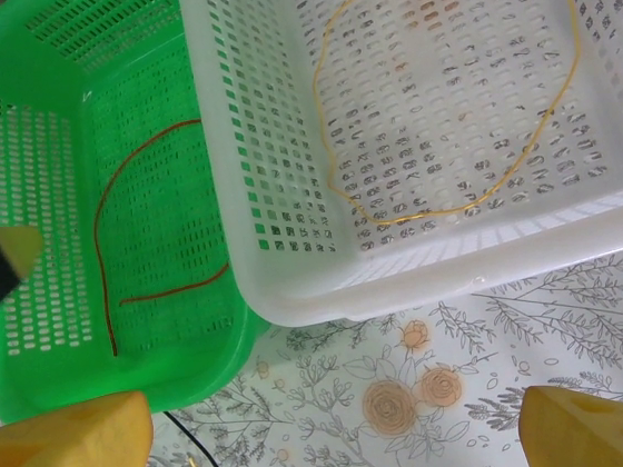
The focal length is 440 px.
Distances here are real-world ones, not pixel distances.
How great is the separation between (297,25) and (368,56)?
7.5 centimetres

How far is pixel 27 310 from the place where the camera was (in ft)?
1.259

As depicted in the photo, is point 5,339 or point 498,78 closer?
point 498,78

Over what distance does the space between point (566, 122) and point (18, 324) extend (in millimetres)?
453

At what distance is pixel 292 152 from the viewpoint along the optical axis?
1.051 ft

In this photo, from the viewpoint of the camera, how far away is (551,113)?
11.13 inches

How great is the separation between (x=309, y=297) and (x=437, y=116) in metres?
0.172

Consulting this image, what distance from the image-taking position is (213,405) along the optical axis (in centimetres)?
37.1

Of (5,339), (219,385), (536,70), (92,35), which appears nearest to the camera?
(219,385)

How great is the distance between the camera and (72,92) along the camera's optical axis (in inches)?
18.67

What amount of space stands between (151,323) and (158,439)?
0.105 meters

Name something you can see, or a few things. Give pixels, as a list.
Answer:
- yellow wire (461, 209)

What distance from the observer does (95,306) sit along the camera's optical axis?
1.408 ft

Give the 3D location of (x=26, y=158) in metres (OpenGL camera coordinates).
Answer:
(-0.274, 0.072, -0.428)

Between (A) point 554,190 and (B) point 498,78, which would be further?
(B) point 498,78

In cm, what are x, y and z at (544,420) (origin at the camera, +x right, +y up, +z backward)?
(4.6, -3.7, -8.1)

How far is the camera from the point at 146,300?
414 mm

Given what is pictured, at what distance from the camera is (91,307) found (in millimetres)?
427
